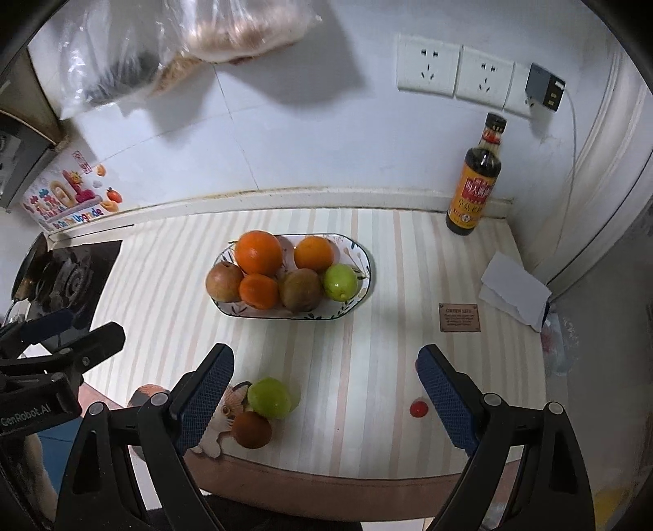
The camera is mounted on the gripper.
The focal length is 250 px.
Question: Estimate depth: point [276, 189]. No need to be exact.
Answer: 48 centimeters

Question: Is point [329, 198] or is point [214, 445] the farther one from the camera?
Answer: Point [329, 198]

Question: Measure point [276, 189] to point [214, 445], straight line. No need to be exact.
Answer: 47 centimeters

